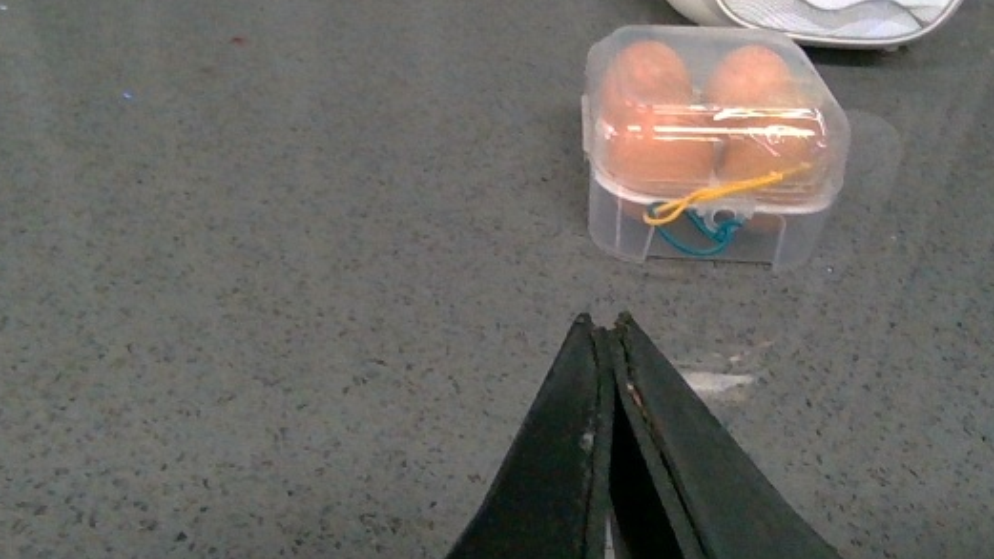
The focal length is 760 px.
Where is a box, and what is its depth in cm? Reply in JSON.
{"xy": [718, 132], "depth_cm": 28.3}
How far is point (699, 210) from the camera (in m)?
0.288
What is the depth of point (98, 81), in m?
0.418
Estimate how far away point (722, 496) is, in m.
0.067
